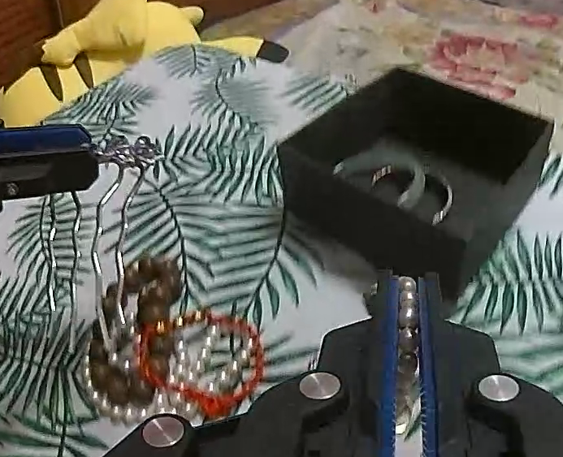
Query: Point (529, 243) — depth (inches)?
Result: 11.3
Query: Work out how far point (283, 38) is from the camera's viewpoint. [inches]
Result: 43.4
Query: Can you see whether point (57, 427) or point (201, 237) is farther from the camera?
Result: point (201, 237)
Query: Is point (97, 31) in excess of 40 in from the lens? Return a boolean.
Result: false
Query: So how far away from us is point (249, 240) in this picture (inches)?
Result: 12.7
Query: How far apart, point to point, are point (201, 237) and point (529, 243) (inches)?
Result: 8.3
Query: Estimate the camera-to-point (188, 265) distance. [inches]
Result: 12.3
